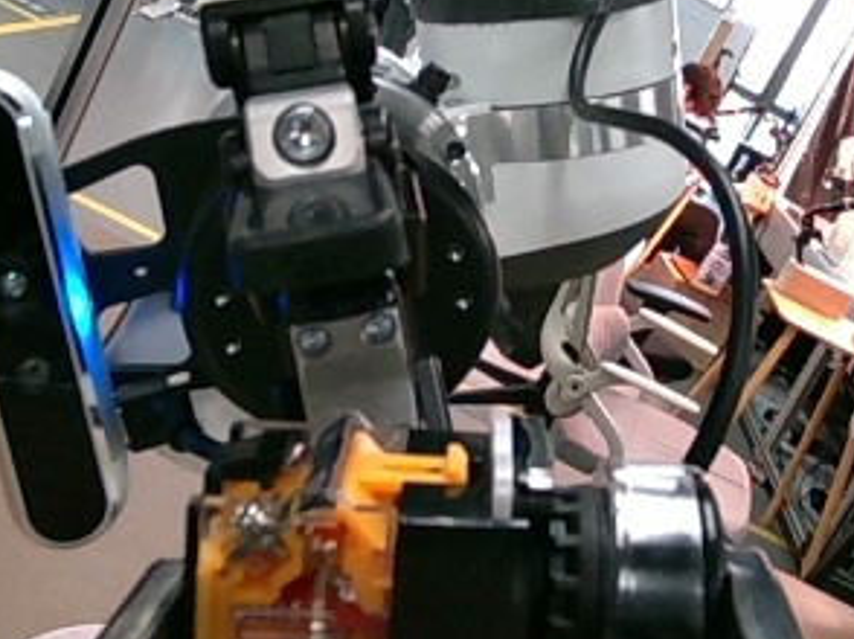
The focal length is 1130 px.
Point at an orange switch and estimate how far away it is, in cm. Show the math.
Pixel: (294, 631)
Opposite edges: (202, 541), (391, 609)
Size in pixels = sqrt((391 - 202)**2 + (609 - 541)**2) = 201 px
Actual size ~ 2.5 cm
Distance from the camera = focal length * actual size / size in pixels = 1130 * 2.5 / 201 = 14.1 cm
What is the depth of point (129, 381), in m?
0.26
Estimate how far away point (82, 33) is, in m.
1.25
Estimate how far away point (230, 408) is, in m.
0.26
